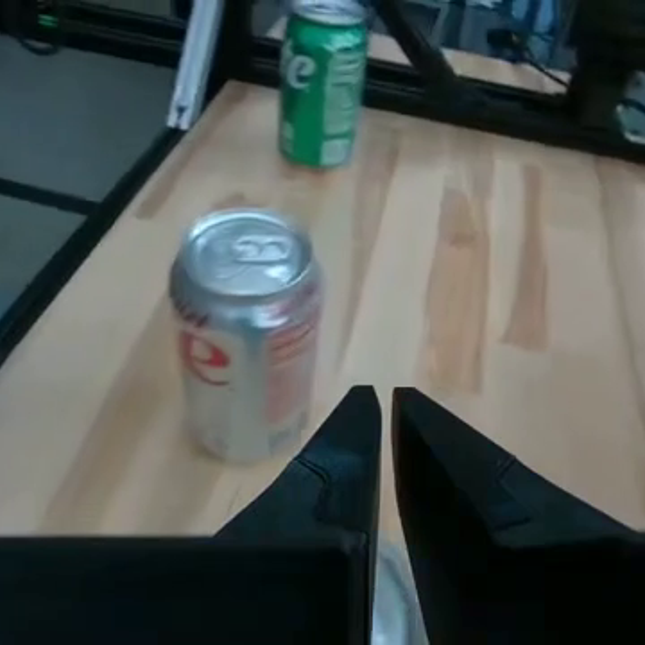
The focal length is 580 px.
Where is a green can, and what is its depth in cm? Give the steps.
Pixel: (326, 34)
Opposite edges: (282, 81), (363, 85)
Apparent span = √((363 − 282)² + (85 − 81)²) = 81 px
Real span ≈ 6.2 cm
Depth = focal length × real span / apparent span = 580 × 6.2 / 81 = 44.4 cm
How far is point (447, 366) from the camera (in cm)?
36.4
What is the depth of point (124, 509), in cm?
27.8
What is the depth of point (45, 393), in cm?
31.8
